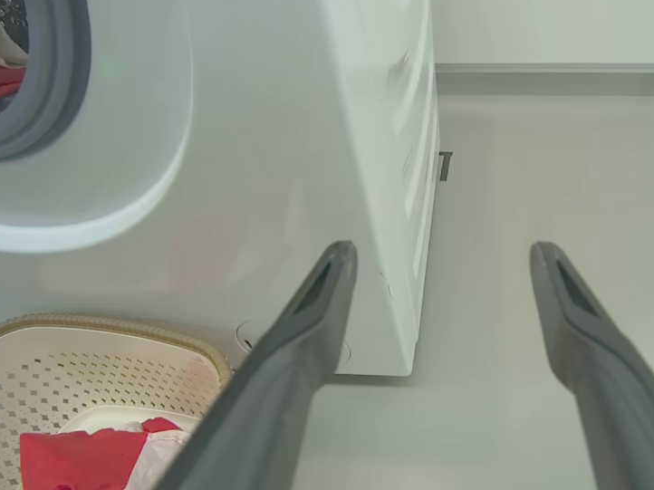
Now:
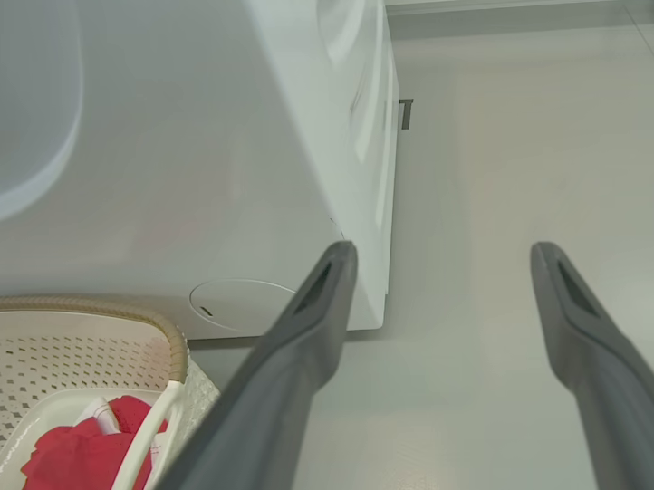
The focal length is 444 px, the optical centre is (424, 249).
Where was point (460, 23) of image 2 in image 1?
[502, 83]
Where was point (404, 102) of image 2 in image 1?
[444, 155]
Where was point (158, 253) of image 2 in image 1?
[214, 289]
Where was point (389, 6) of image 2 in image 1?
[438, 64]
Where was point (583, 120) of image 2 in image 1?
[616, 186]
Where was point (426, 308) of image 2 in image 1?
[451, 359]
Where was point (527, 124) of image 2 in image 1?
[561, 186]
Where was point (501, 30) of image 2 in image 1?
[540, 92]
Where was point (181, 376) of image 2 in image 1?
hidden
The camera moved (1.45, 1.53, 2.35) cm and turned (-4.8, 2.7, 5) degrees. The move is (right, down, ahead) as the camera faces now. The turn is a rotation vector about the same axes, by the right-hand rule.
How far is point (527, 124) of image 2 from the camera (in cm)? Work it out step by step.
In image 1: (561, 186)
Lens distortion: small
Corrected for the turn = (561, 186) rotated by (4.8, -2.7, -5) degrees = (533, 138)
Shift in y = 138 - 124 = 14 px
Pixels from centre = 138 - 249 = -111 px
Depth = (focal length · move down - pixels from centre · move ahead) / shift = (444 · 1.53 - (-111) · 2.35) / 14 = (679.32 - (-260.85)) / 14 = 940.17 / 14 = 67.2 cm
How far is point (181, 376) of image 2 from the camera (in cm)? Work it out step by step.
In image 1: hidden, so can't triangulate
Estimated depth ≈ 29.9 cm
